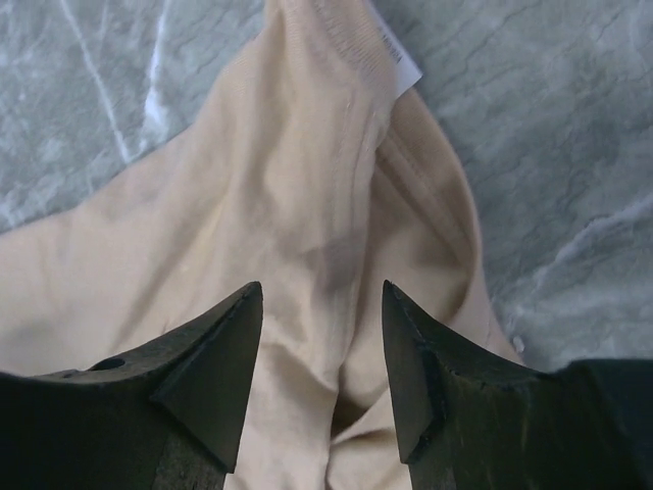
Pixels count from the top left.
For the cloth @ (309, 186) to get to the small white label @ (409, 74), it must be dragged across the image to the right.
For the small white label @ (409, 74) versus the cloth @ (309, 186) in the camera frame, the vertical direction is up.
